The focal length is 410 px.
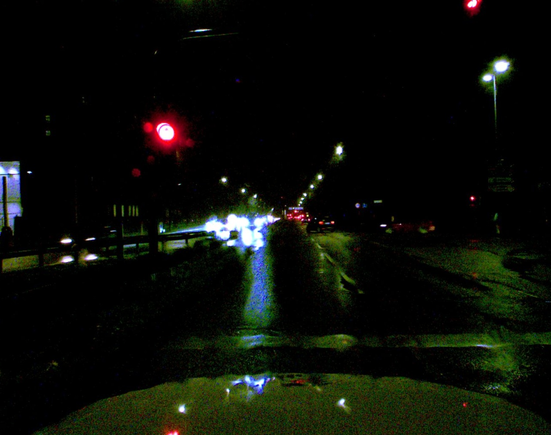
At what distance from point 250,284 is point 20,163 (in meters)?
43.0

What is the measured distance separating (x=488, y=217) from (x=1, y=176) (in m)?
46.2

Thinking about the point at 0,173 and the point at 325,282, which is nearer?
the point at 325,282

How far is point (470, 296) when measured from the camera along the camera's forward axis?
7.62 m

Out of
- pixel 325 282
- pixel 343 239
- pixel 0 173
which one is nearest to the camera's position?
pixel 325 282

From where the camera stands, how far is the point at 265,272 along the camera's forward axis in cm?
1176

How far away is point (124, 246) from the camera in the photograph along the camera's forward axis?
13646mm

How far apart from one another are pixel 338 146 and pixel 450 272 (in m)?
49.2

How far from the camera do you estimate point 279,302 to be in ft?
24.8

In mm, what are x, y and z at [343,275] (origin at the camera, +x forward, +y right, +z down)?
(10806, 1815, 1514)

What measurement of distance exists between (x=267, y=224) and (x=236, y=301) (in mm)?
34721

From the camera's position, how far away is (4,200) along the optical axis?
29.2 meters

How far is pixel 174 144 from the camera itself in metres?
8.95

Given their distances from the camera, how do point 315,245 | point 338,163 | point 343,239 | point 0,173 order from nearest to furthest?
1. point 315,245
2. point 343,239
3. point 0,173
4. point 338,163

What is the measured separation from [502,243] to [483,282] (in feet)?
38.5

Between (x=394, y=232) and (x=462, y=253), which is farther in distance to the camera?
(x=394, y=232)

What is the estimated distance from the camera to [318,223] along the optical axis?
39.7 metres

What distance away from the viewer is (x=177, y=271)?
10237 mm

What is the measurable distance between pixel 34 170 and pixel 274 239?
25.7 meters

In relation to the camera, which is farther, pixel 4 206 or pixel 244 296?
pixel 4 206

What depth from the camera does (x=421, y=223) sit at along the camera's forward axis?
103ft

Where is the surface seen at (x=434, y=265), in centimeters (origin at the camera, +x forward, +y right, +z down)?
(1240, 486, 144)

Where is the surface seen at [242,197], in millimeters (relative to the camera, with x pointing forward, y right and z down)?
(42293, -3236, -2031)
